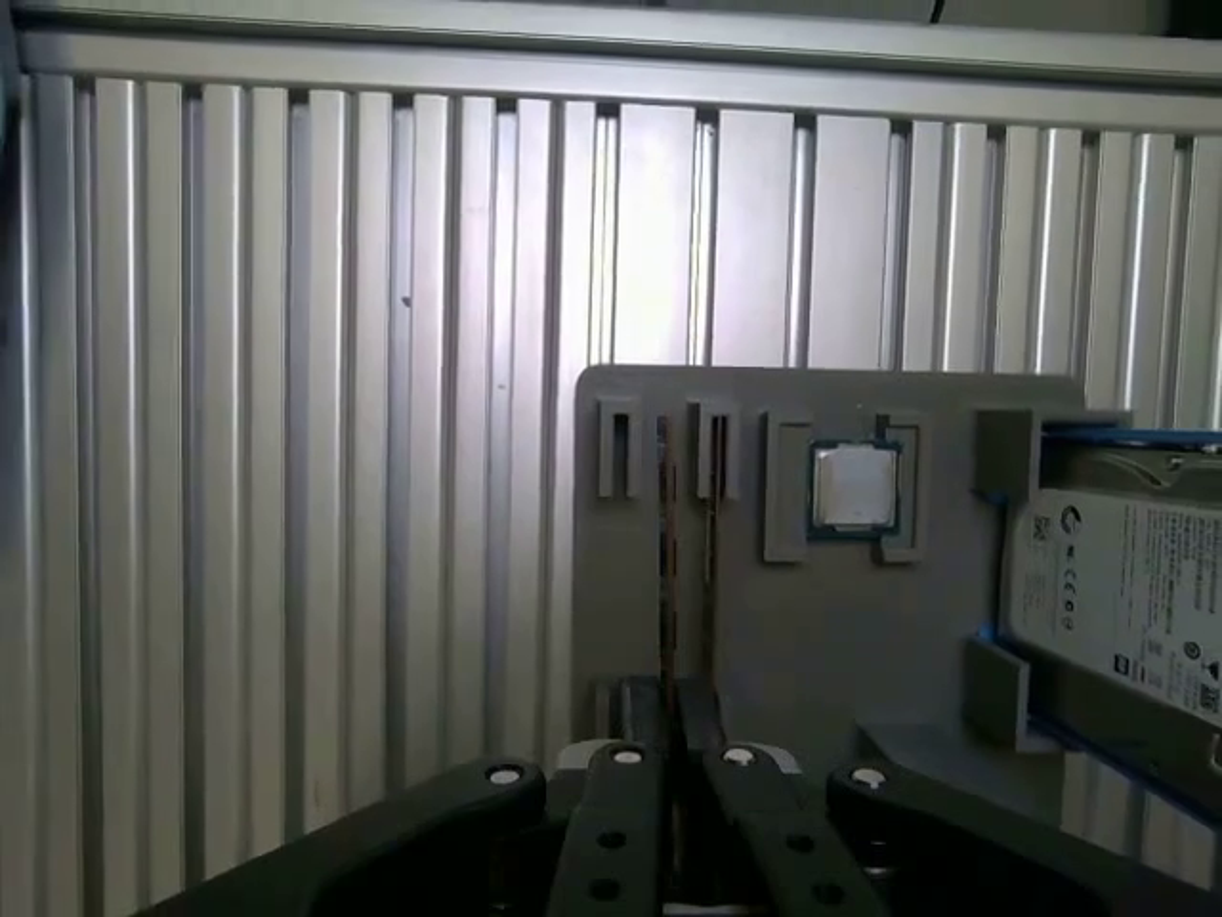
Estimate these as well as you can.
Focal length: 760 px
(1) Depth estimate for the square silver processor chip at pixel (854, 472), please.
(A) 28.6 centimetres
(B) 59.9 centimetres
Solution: (A)
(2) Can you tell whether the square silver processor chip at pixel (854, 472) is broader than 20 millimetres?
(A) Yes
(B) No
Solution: (A)
